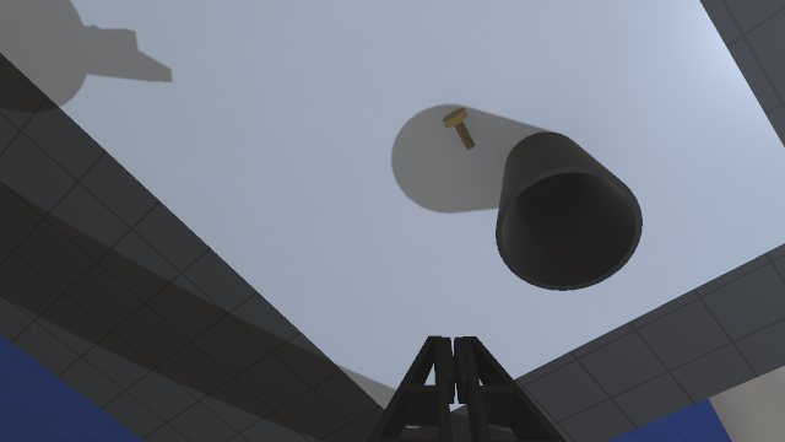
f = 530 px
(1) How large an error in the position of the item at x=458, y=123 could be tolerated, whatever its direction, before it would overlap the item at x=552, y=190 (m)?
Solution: 0.02
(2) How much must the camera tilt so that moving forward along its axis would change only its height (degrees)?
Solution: 28
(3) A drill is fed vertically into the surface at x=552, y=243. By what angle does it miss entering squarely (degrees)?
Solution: 82
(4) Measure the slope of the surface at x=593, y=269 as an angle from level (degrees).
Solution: 82
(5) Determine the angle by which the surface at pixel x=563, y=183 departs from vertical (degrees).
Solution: 90
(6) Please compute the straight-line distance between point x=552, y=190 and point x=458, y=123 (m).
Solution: 0.07
